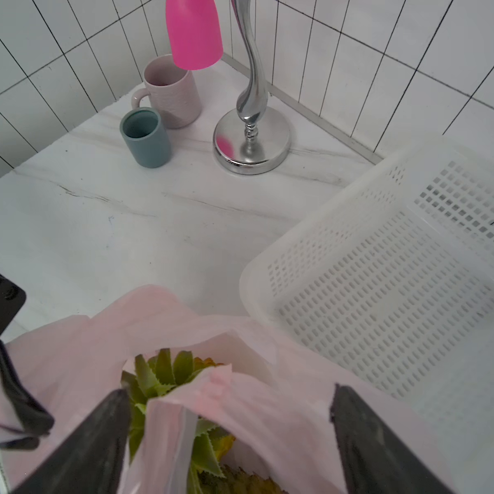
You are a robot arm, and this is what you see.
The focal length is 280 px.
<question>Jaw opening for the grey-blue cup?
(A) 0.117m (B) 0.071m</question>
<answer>B</answer>
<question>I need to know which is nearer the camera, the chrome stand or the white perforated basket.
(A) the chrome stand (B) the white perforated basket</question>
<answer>B</answer>
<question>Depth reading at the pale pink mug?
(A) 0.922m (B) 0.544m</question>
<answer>B</answer>
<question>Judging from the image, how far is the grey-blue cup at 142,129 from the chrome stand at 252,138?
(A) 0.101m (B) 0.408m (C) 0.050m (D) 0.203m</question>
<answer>D</answer>
